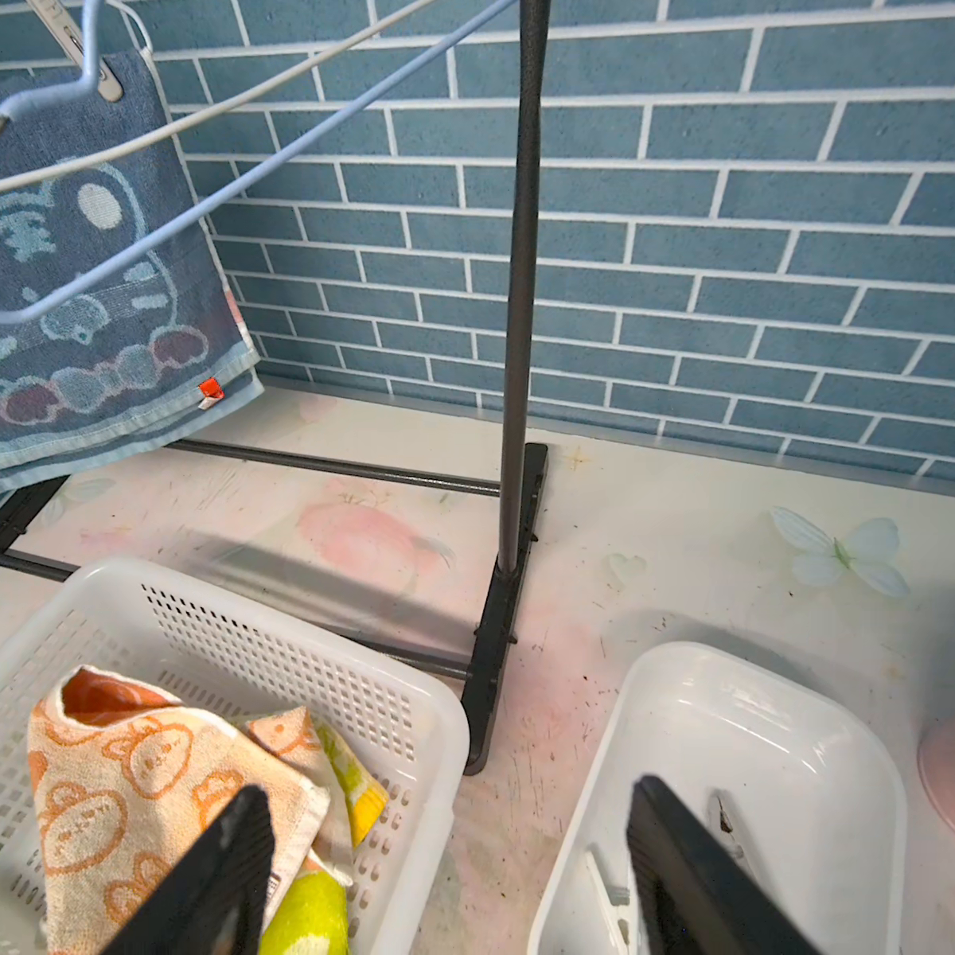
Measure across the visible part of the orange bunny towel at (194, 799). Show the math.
Physical size ≈ 17.3 cm
Edge pixels: (36, 816), (320, 787)
Size in the image = sqrt((320 - 36)^2 + (816 - 787)^2) = 285 px
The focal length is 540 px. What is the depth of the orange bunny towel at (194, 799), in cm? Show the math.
Distance from the camera = focal length * physical size / size in the image = 540 * 17.3 / 285 = 32.8 cm
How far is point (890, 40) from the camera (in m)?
0.338
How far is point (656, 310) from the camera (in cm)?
51.6
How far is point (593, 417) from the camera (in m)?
0.631
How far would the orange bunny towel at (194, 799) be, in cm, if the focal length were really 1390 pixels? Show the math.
Distance from the camera = focal length * physical size / size in the image = 1390 * 17.3 / 285 = 84.4 cm
